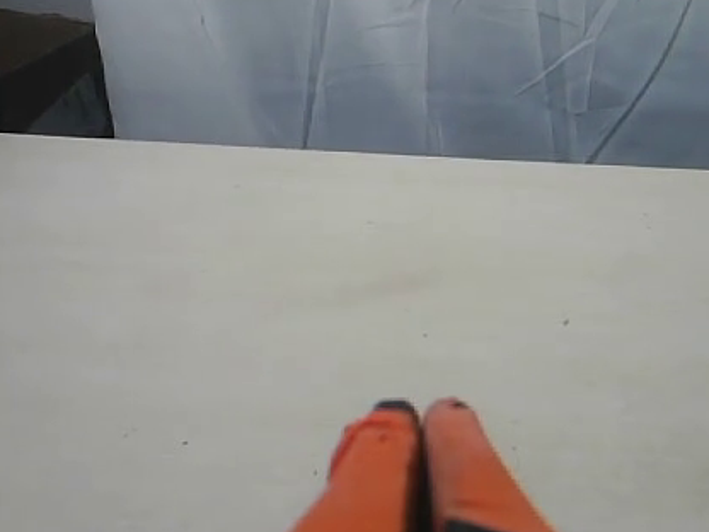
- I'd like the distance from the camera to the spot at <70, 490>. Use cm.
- Its depth is about 38.4 centimetres.
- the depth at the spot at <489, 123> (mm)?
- The camera is 820 millimetres from the spot at <489, 123>.
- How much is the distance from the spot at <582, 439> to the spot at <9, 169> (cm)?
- Just about 50.0 centimetres.
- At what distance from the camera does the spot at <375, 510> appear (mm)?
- 86 millimetres.
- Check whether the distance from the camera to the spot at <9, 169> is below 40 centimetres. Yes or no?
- No.
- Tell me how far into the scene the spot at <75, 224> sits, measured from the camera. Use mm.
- Around 601 millimetres.
